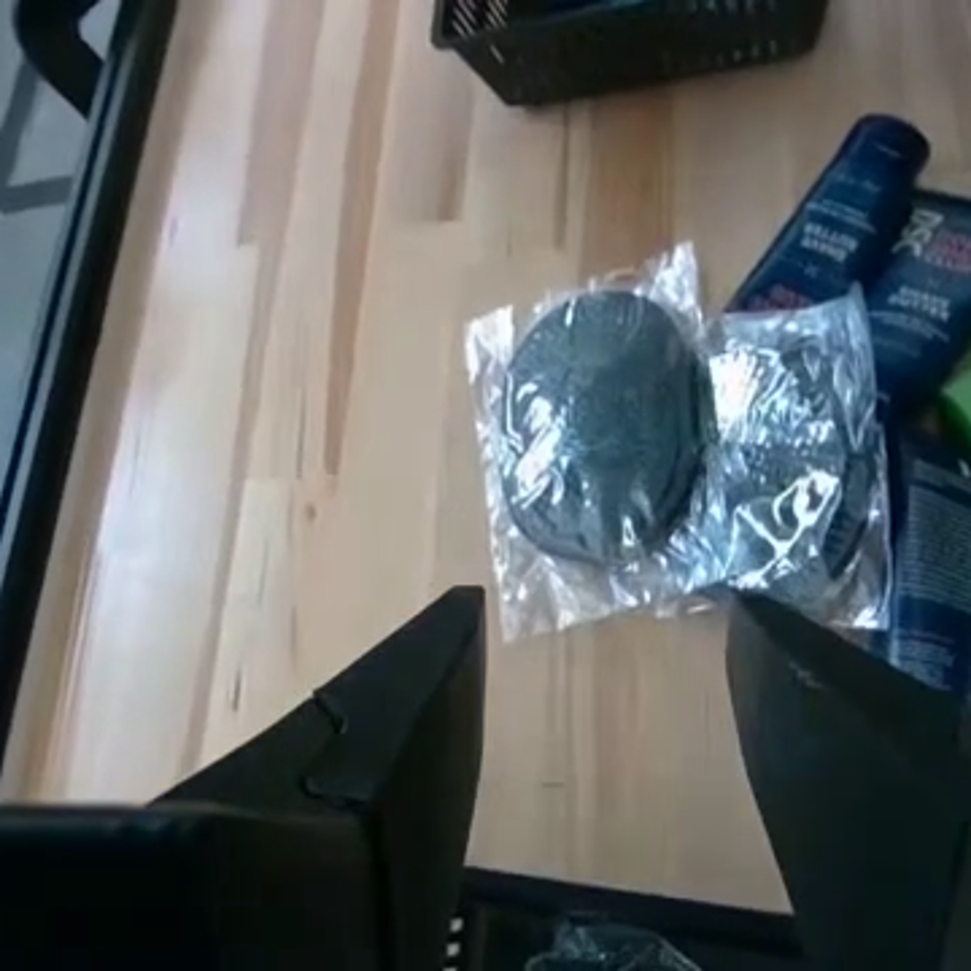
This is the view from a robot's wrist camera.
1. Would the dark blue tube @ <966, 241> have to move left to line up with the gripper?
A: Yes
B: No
A
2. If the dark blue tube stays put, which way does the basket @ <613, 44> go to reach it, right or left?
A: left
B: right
B
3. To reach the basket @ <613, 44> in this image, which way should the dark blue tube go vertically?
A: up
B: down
A
